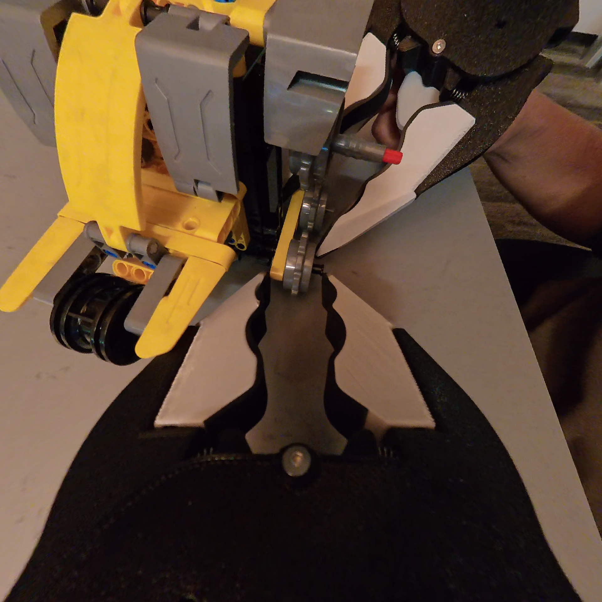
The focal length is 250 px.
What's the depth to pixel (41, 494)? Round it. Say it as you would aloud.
Twelve centimetres

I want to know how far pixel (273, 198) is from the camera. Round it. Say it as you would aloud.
Twelve centimetres

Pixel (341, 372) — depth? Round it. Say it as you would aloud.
Eight centimetres

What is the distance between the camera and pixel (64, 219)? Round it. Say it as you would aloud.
Nine centimetres

